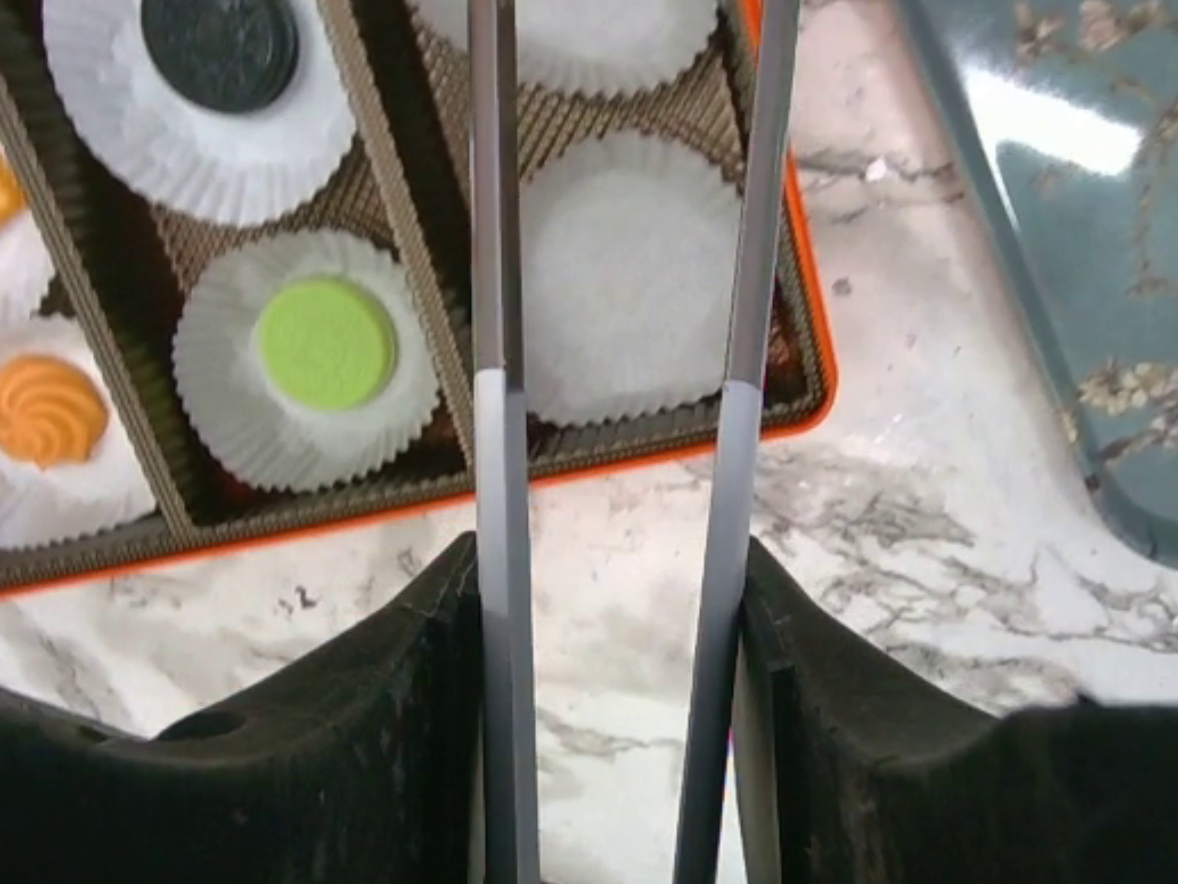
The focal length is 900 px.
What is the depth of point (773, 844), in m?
0.08
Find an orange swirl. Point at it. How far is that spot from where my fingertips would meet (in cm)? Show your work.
Where the fingertips would meet: at (621, 552), depth ≈ 14.9 cm
Orange swirl: at (44, 415), depth ≈ 31.0 cm
Forward = object depth − fingertip depth = 31.0 − 14.9 = 16.1 cm
Right of the fingertips ≈ -20.9 cm
Down from the fingertips ≈ -2.6 cm
Straight-line distance = √(forward² + right² + down²) = √(16.1² + (-20.9)² + (-2.6)²) = 26.5 cm
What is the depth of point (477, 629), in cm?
10.6
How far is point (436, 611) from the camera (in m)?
0.10
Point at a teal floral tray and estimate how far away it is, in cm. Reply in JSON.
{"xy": [1154, 53], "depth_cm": 25.4}
